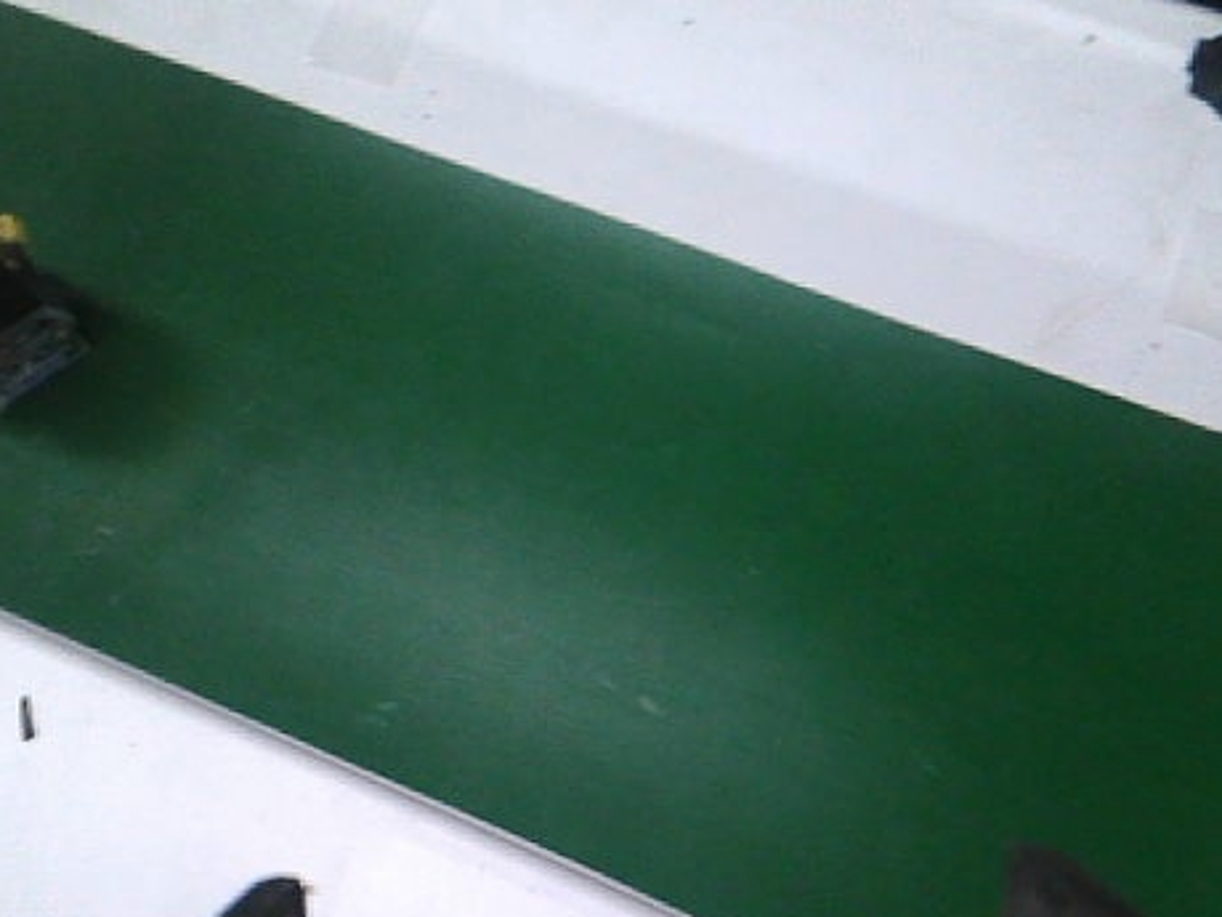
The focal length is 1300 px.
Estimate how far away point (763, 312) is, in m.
0.315
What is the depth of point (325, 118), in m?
0.337
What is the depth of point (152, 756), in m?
0.370
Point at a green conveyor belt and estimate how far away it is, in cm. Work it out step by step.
Pixel: (787, 604)
Opposite edges: (555, 846), (756, 277)
Size in the image = sqrt((756 - 555)**2 + (846 - 277)**2) = 603 px
Actual size ~ 14.3 cm
Distance = focal length * actual size / size in the image = 1300 * 14.3 / 603 = 30.8 cm
